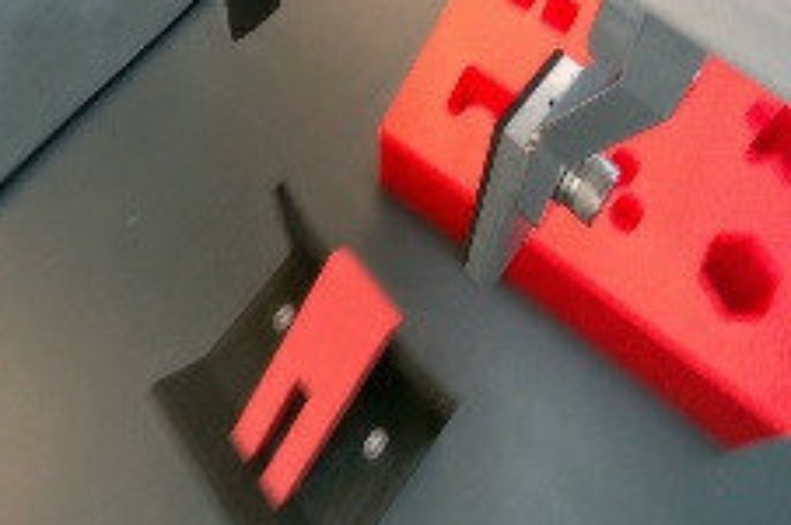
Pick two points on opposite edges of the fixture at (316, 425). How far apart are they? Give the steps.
True size ≈ 12.3 cm
Edge pixels: (210, 351), (399, 483)
Size in the image = √((399 − 210)² + (483 − 351)²) = 231 px
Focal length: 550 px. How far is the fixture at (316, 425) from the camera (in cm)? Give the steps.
Distance from the camera = focal length × true size / size in the image = 550 × 12.3 / 231 = 29.3 cm
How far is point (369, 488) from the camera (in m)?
0.296
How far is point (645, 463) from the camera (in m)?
0.297
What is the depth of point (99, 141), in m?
0.382
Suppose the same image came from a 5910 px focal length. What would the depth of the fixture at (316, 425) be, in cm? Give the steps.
Distance from the camera = focal length × true size / size in the image = 5910 × 12.3 / 231 = 314.7 cm
